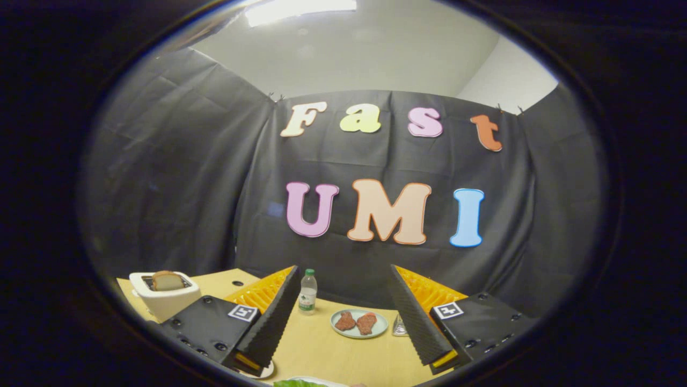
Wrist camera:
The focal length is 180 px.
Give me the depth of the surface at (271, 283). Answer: 4.1 in
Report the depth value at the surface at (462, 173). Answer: 29.0 in
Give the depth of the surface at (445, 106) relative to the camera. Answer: 32.7 in
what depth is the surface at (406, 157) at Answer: 31.8 in
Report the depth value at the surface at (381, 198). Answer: 30.6 in
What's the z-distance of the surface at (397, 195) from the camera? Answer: 30.5 in
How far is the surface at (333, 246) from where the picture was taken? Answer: 30.8 in
